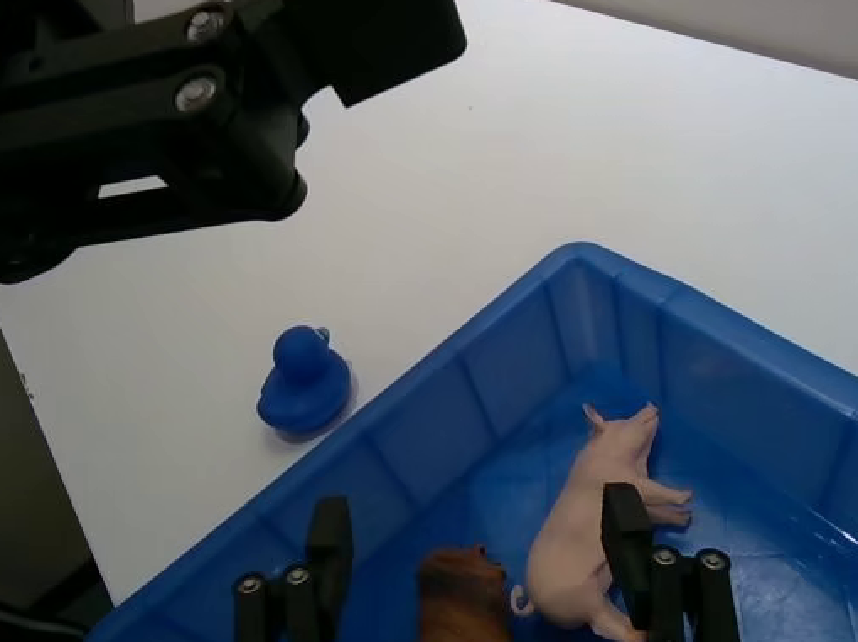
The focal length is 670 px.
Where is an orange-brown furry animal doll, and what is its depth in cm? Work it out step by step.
Location: (462, 587)
Edges: (420, 603), (504, 595)
Apparent size = √((504 - 420)² + (603 - 595)²) = 84 px
Physical size ≈ 3.1 cm
Depth = focal length · physical size / apparent size = 670 · 3.1 / 84 = 24.7 cm
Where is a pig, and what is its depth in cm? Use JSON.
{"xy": [567, 578], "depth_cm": 23.5}
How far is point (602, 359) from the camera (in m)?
0.306
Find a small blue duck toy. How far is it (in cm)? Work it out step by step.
Location: (309, 385)
Edges: (292, 437), (324, 329)
Apparent size = √((324 - 292)² + (437 - 329)²) = 113 px
Physical size ≈ 5.6 cm
Depth = focal length · physical size / apparent size = 670 · 5.6 / 113 = 33.2 cm
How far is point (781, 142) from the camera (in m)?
0.377
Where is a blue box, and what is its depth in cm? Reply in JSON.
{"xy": [855, 518], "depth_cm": 22.9}
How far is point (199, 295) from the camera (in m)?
0.434
